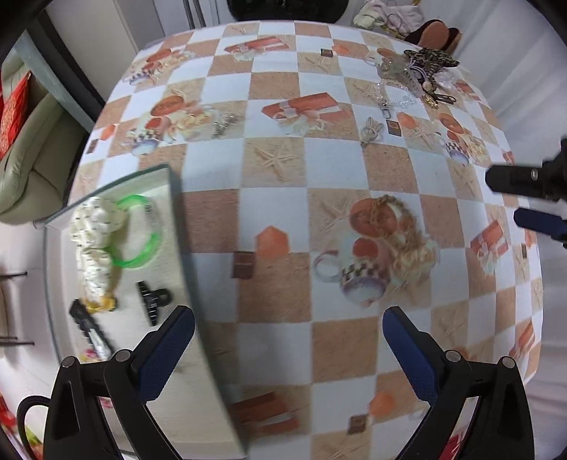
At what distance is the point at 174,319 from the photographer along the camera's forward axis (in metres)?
0.09

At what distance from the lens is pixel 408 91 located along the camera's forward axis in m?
0.27

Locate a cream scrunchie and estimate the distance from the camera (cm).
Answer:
(97,245), 14.6 cm

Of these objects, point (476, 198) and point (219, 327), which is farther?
point (476, 198)

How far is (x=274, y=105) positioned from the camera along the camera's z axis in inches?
9.87

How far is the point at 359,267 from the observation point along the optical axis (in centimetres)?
20.4

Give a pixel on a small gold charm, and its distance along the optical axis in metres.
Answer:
[370,131], 0.246 metres

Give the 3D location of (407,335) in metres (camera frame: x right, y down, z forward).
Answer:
(0.051, 0.043, 0.076)

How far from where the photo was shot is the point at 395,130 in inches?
9.81

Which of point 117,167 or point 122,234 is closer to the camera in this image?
point 122,234

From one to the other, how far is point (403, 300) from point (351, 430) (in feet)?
0.50

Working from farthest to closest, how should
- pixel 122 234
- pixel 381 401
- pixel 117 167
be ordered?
1. pixel 117 167
2. pixel 122 234
3. pixel 381 401

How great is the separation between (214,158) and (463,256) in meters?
0.31

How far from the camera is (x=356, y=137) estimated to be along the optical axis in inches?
9.54

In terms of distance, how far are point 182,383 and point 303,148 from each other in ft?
0.90

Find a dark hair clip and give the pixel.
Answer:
[89,327]

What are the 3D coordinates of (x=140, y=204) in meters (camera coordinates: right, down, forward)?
(-0.154, -0.030, 0.209)

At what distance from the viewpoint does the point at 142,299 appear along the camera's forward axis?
17.3 centimetres

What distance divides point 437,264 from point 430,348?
0.18 m

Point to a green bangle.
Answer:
(146, 230)

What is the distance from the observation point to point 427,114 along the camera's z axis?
264 millimetres
